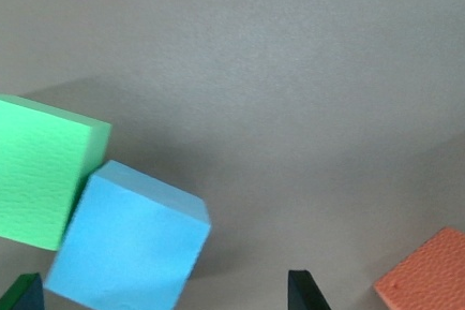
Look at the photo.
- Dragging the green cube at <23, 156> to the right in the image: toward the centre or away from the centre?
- Toward the centre
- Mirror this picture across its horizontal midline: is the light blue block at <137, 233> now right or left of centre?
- Left
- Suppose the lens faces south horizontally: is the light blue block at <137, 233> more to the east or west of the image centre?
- East
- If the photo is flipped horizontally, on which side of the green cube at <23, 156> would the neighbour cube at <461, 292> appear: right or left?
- Left
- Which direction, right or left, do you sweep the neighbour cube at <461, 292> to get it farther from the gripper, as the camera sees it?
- Right
